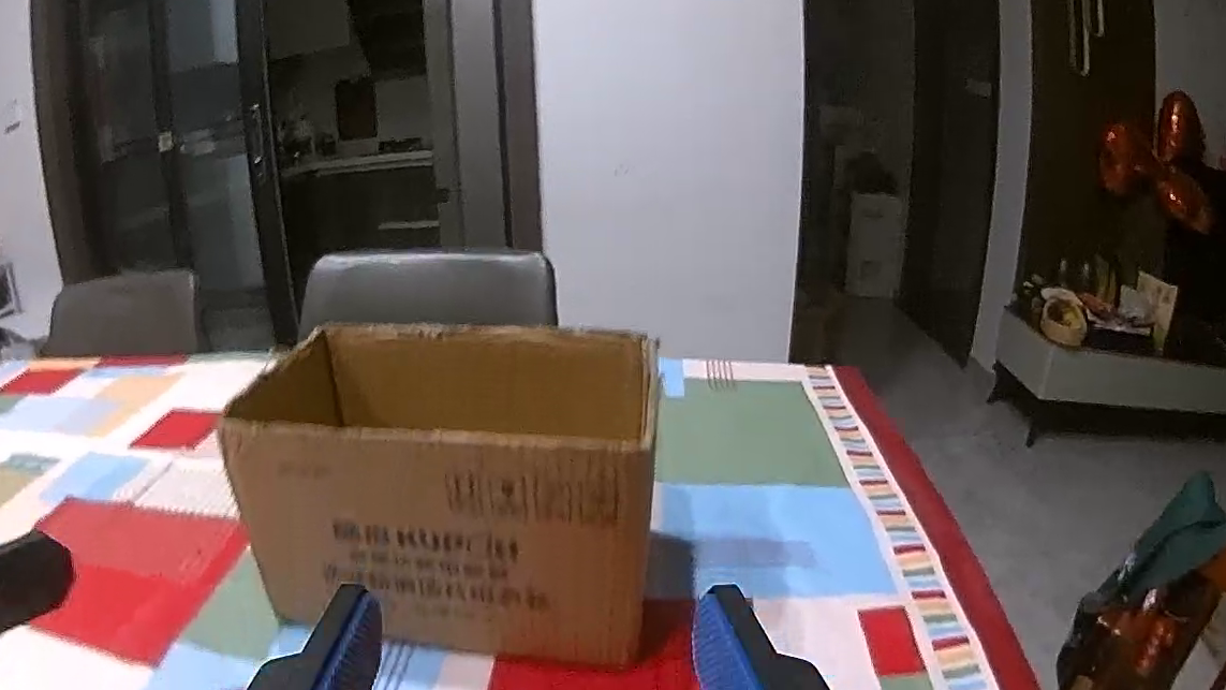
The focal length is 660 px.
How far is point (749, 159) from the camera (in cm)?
133.6
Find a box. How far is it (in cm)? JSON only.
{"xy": [471, 475], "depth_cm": 30.8}
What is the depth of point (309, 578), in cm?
36.9
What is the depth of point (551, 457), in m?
0.30
